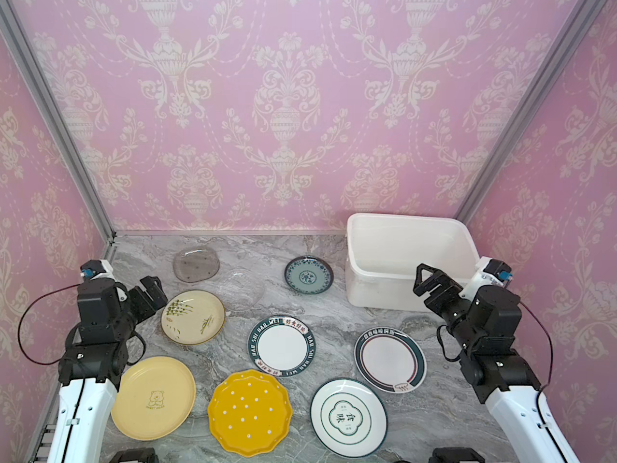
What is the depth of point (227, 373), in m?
0.921
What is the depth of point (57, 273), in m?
0.979
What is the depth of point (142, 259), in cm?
117.2
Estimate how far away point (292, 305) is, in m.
1.053
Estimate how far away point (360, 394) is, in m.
0.879
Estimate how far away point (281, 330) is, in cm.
99.5
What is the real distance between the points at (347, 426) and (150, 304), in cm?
52.9
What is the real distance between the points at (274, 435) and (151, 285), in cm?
43.8
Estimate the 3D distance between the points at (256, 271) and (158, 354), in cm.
38.1
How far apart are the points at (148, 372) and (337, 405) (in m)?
0.477
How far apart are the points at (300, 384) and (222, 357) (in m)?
0.216
